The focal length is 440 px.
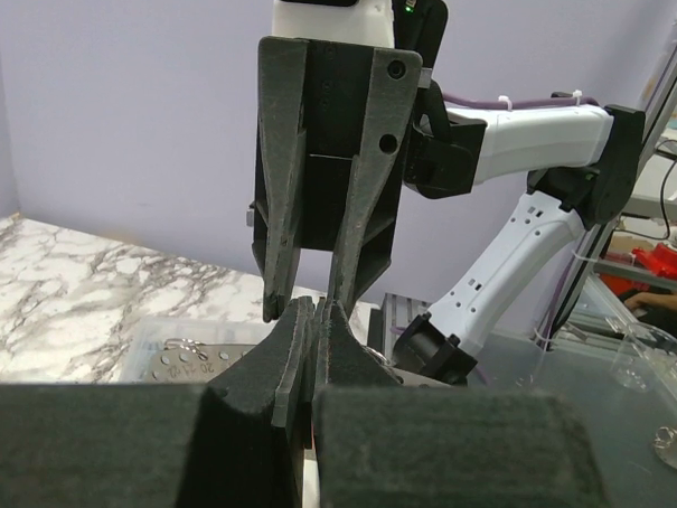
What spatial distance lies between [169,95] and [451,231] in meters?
0.541

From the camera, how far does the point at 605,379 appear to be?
75.3 centimetres

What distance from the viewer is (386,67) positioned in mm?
188

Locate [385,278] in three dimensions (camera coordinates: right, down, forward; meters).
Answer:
(0.090, 0.046, 0.840)

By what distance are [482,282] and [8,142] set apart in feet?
2.832

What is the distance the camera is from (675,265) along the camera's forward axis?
1243 mm

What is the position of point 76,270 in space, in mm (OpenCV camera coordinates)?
(-435, 27, 721)

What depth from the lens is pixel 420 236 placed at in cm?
79.8

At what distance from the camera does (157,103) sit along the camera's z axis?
0.747 m

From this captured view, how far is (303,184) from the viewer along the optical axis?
0.215m

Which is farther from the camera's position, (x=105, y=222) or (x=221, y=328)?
(x=105, y=222)

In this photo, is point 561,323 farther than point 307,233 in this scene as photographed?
Yes

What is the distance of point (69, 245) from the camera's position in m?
0.783

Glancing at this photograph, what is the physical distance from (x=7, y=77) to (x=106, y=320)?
48.6cm

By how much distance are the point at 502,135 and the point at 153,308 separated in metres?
0.558

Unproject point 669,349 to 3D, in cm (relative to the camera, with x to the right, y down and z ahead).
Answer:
(63.3, 18.3, 83.0)

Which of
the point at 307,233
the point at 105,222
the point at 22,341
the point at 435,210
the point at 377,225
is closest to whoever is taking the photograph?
the point at 377,225

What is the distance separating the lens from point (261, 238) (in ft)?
0.722

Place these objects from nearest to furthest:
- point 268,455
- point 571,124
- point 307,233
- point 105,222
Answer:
point 268,455 → point 307,233 → point 571,124 → point 105,222

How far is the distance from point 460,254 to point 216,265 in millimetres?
454

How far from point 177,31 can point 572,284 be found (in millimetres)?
779

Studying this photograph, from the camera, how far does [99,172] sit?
2.660 ft

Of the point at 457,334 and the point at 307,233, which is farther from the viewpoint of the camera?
the point at 457,334
